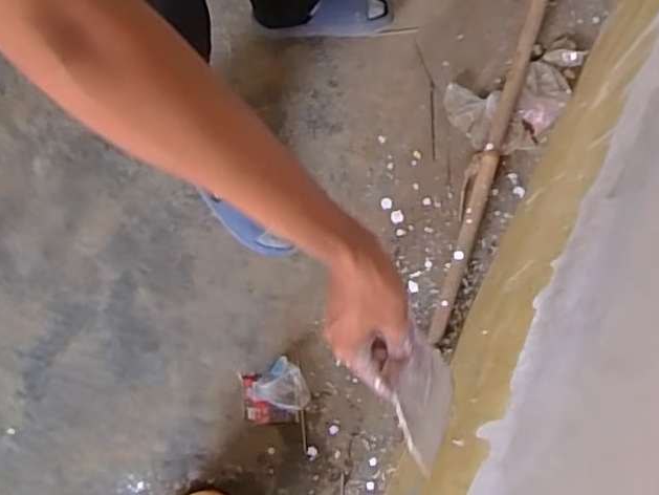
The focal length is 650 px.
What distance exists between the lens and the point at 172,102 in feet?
1.269

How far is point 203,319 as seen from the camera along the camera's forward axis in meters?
1.214

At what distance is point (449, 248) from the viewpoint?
48.60 inches

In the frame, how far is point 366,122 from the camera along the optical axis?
1.303 metres

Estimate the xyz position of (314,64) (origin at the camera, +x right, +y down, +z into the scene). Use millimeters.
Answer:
(-30, -370, 1316)

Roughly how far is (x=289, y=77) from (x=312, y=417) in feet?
2.176

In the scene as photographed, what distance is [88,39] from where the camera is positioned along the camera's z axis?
13.80 inches

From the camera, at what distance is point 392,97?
1.320 m

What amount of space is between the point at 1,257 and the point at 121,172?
0.897 feet

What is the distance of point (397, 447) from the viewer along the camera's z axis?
1.159 meters

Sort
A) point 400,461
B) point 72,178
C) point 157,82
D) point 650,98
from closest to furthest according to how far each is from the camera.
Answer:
point 157,82, point 650,98, point 400,461, point 72,178

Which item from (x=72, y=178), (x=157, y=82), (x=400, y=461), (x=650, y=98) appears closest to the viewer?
(x=157, y=82)

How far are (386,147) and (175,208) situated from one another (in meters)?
0.432

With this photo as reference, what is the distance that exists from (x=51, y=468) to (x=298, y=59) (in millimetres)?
895

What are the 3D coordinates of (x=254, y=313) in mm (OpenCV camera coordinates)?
(-143, 124, 1230)

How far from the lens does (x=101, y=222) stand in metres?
1.254

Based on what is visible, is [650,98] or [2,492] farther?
[2,492]

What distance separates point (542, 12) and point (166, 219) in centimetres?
85.9

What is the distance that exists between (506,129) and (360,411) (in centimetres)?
60.8

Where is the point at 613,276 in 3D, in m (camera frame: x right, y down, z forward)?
(0.235, 0.024, 0.535)

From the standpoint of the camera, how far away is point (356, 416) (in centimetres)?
118.0

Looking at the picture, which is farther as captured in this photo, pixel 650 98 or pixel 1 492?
pixel 1 492
